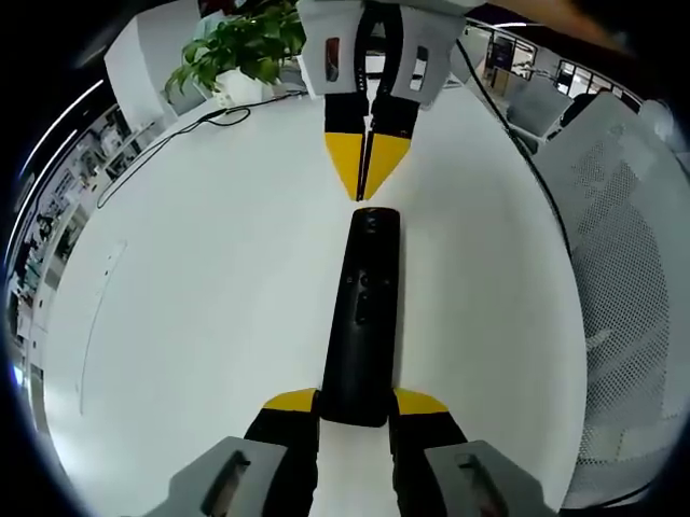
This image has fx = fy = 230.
the surface at (x=483, y=380) range from camera:
12 cm
the surface at (x=267, y=377) camera depth:
13 cm
camera-to-surface at (x=277, y=126) distance:
31 cm
